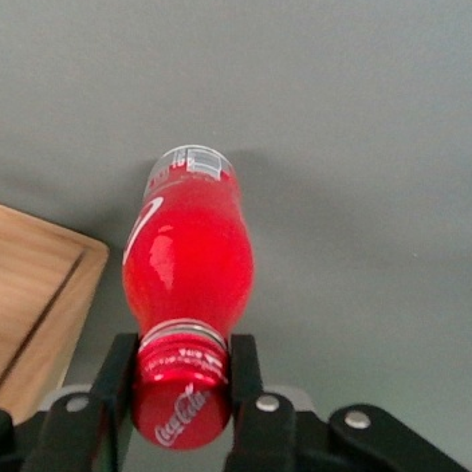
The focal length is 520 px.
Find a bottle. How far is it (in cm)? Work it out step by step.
Pixel: (184, 259)
Edge pixels: (126, 297), (248, 297)
Size in the image = 248 - 126 = 122 px
Physical size ≈ 4.4 cm
Distance = focal length × physical size / size in the image = 520 × 4.4 / 122 = 18.8 cm
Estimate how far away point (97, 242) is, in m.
0.36
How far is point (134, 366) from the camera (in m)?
0.14
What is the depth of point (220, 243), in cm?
18.9
